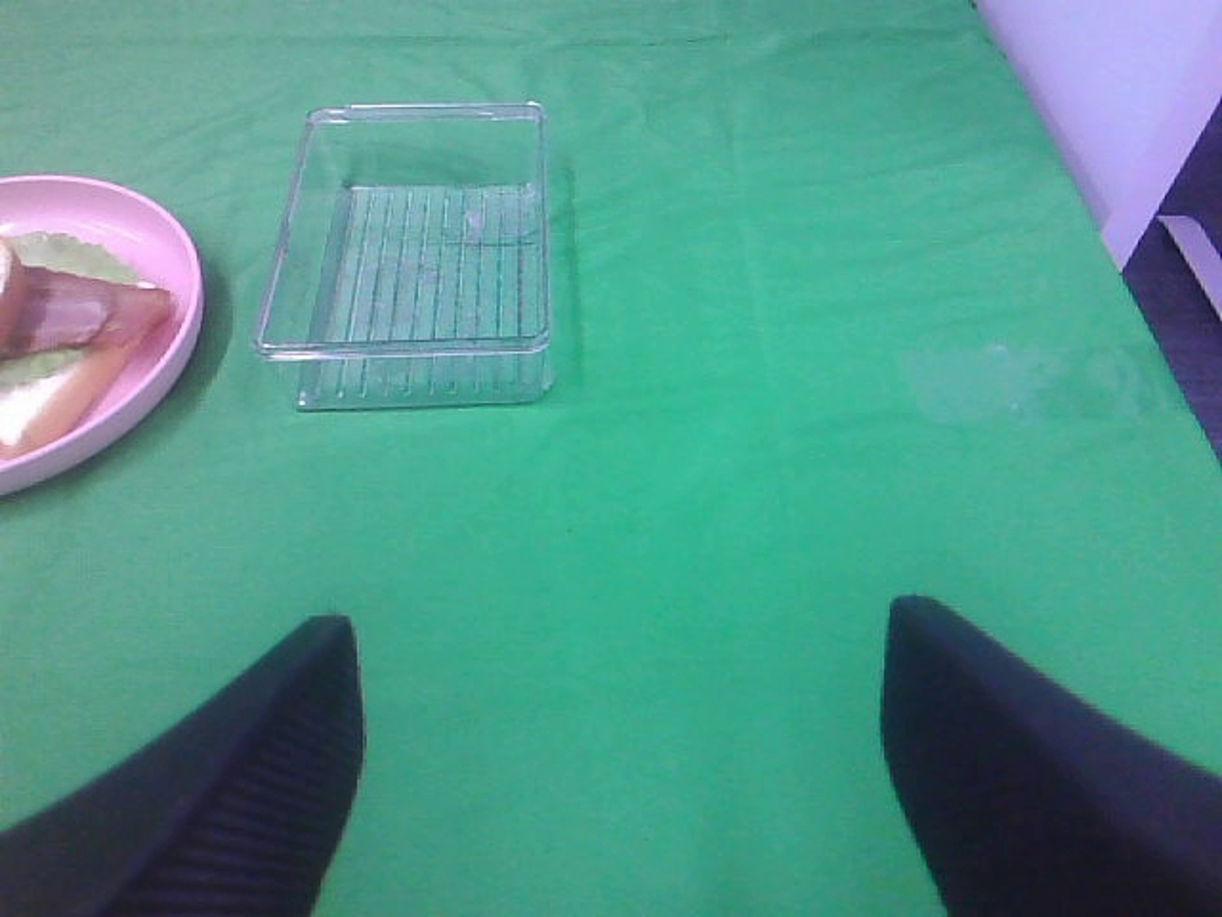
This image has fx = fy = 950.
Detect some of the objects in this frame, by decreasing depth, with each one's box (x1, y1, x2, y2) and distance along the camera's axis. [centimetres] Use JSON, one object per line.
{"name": "pink plate", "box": [0, 176, 202, 495], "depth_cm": 51.7}
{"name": "sandwich", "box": [0, 233, 174, 460], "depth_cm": 45.5}

